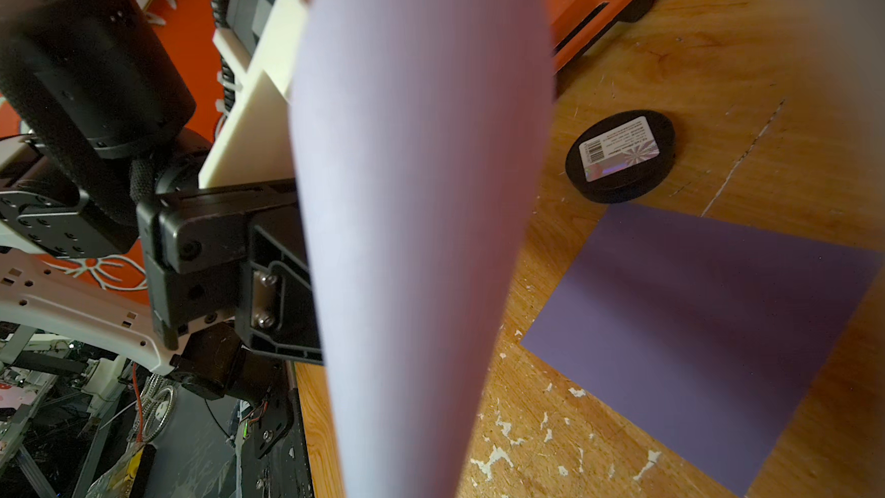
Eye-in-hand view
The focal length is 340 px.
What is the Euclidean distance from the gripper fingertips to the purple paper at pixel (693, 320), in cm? 23.6
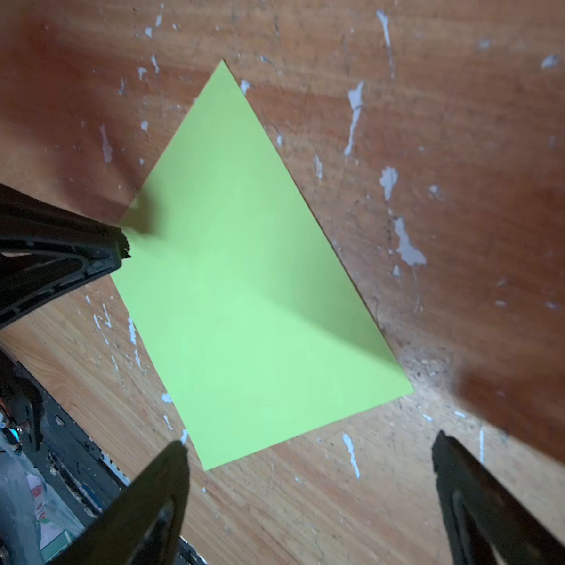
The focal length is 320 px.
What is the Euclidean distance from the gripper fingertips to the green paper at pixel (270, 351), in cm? 6.1
